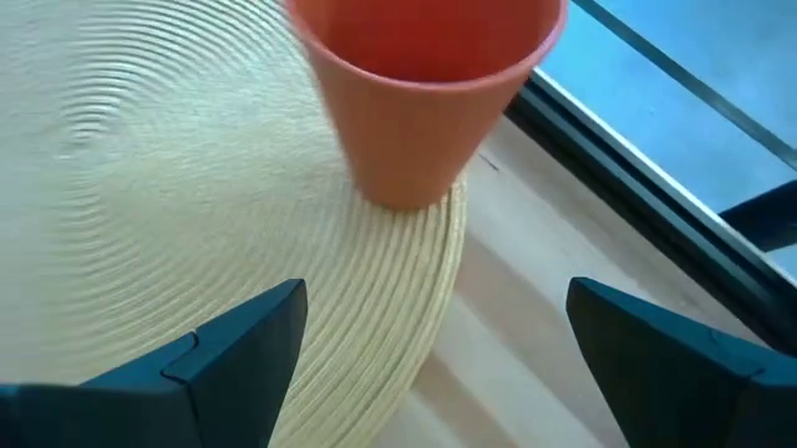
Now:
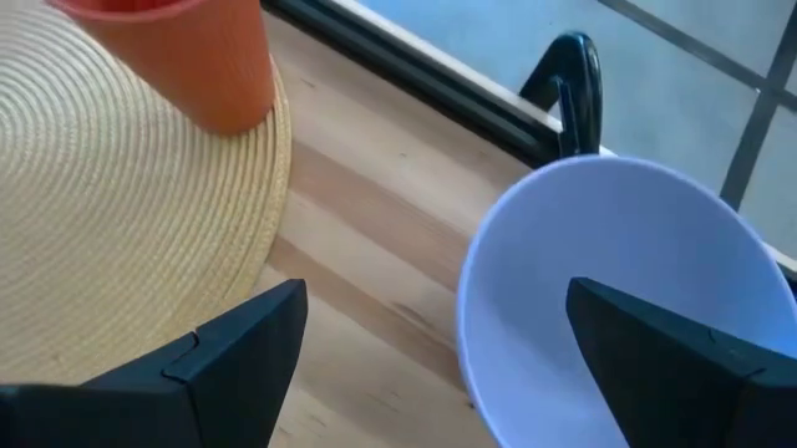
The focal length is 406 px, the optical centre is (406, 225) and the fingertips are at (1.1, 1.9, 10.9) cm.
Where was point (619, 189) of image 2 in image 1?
out of view
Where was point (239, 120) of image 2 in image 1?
[414, 198]
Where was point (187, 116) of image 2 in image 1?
[352, 177]
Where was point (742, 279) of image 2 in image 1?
out of view
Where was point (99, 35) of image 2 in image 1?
[322, 78]
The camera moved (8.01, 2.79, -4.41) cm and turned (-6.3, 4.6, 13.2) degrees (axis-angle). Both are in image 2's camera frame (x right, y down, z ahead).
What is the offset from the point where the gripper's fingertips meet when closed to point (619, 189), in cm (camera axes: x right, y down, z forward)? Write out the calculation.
Same point in image 1: out of view, so can't triangulate
Depth by eye: about 18.4 cm
Right of the camera = (x - centre x) * depth / focal length = (619 - 406) * 18.4 / 406 = 9.7 cm
Down from the camera = (y - centre y) * depth / focal length = (189 - 225) * 18.4 / 406 = -1.6 cm
From the fingertips = (right, down, depth) - fingertips = (9.7, -1.6, 18.4) - (1.1, 1.9, 10.9) = (8.6, -3.5, 7.5) cm
Between the fingers? no
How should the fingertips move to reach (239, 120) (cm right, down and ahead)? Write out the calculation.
Same point in image 1: (414, 198)
Lens distortion: small
With the camera's turn undone = (414, 198) rotated by (6.3, -4.6, -13.2) degrees = (370, 156)
Disparity in x = 370 - 239 = 131 px
Pixels from centre = 370 - 406 = -36 px
Depth = (focal length * move right - pixels from centre * move ahead) / disparity = (406 * 8.01 - (-36) * (-4.41)) / 131 = (3252.06 - 158.76) / 131 = 3093.3 / 131 = 23.6 cm
Right of the camera = (x - centre x) * depth / focal length = (239 - 406) * 23.6 / 406 = -9.7 cm
Down from the camera = (y - centre y) * depth / focal length = (120 - 225) * 23.6 / 406 = -6.1 cm
From the fingertips = (right, down, depth) - fingertips = (-9.7, -6.1, 23.6) - (1.1, 1.9, 10.9) = (-10.8, -8.0, 12.7) cm
Between the fingers? no
